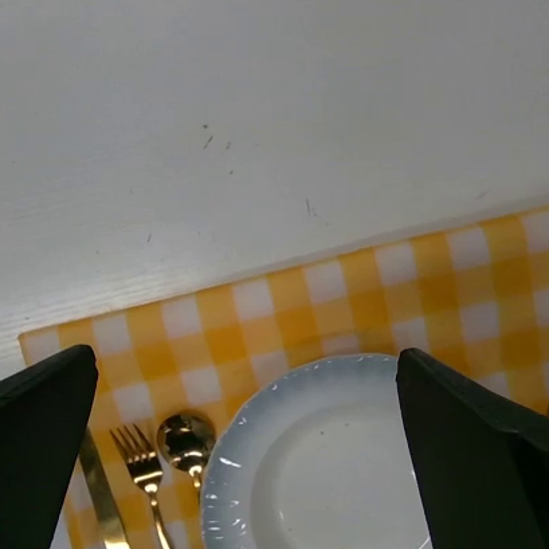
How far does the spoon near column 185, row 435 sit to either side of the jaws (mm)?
left: 48 mm
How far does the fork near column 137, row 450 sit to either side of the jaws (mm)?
left: 84 mm
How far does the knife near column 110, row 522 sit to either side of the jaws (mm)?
left: 105 mm
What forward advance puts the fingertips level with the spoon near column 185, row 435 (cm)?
about 7.3 cm
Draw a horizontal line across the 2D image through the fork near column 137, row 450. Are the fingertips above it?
yes
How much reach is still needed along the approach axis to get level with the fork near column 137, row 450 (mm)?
about 72 mm
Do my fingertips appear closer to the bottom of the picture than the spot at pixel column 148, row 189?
yes
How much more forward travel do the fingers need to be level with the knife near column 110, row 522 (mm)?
about 33 mm
